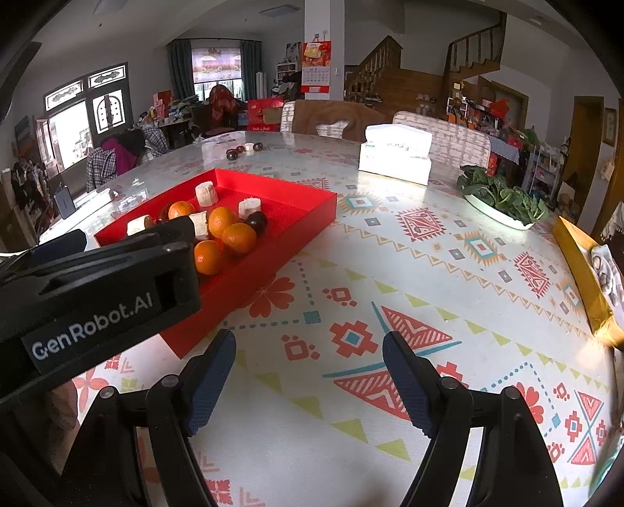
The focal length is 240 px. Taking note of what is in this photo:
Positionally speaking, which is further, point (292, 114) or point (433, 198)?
point (292, 114)

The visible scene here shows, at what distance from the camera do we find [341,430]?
118 mm

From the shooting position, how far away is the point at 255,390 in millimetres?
138

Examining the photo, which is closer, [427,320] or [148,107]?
[427,320]

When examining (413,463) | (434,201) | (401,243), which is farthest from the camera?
(434,201)

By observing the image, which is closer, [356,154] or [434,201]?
[434,201]

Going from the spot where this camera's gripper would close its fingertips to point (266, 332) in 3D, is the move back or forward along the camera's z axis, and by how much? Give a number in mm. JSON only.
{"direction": "forward", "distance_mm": 43}

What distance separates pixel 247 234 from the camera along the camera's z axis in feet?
0.73

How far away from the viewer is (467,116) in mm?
1837

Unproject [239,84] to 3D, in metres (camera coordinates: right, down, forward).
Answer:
(-1.751, -4.712, 4.545)

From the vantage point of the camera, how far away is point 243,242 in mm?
220

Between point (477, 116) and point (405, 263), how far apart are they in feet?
9.90

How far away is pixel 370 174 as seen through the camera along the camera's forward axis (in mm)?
426

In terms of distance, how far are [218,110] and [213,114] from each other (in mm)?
95

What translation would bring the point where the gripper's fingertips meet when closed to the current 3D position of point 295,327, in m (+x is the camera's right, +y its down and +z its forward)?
(-0.011, 0.006, 0.047)

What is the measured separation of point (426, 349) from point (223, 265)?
0.18m

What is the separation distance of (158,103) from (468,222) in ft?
15.31

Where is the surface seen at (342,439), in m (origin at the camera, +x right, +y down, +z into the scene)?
(0.020, 0.099, 0.113)

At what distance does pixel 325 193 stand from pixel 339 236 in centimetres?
5.6

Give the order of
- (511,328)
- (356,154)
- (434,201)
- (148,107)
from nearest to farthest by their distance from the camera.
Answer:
(511,328)
(434,201)
(356,154)
(148,107)

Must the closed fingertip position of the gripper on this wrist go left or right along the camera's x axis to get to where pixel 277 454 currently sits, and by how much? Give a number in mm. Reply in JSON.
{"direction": "left", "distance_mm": 19}

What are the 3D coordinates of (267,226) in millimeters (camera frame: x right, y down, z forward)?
(-48, -50, 274)

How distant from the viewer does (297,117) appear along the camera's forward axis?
0.91 m

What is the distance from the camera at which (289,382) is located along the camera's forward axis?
14.3 centimetres

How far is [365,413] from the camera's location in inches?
4.92

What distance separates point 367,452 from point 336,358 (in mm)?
69

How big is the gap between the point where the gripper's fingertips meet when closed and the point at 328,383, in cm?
4.1
